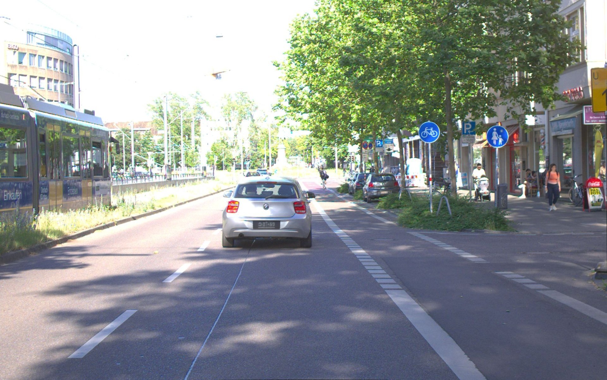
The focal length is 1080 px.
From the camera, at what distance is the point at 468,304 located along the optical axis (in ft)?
41.0

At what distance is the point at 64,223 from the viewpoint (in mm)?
24574

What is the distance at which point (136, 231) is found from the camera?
2854cm

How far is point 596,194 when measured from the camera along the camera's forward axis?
34.6 metres

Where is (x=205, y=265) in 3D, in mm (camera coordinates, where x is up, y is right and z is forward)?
(-1289, -1579, 17820)

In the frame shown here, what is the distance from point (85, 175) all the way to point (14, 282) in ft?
55.5

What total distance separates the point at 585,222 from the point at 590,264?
1376 centimetres

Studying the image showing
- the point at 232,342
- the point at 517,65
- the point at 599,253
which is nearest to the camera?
the point at 232,342

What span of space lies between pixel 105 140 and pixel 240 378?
2738 cm

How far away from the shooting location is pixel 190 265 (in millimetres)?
17740

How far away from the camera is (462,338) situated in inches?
389

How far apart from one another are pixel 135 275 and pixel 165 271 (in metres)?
0.77

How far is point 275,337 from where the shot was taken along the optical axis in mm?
9913

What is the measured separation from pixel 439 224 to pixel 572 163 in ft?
53.4

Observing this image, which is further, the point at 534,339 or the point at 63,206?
the point at 63,206

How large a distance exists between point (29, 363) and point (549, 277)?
940 centimetres

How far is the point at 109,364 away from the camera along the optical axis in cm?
831

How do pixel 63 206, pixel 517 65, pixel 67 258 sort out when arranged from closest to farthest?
pixel 67 258 → pixel 63 206 → pixel 517 65

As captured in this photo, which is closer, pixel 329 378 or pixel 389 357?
pixel 329 378

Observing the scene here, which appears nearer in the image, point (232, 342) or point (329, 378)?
point (329, 378)

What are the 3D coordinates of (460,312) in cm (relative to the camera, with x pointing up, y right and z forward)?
(-136, 174, 1183)

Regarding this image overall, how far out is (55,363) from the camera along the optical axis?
846 centimetres

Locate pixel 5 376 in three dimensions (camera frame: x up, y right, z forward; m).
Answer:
(-1.37, -2.15, 7.87)
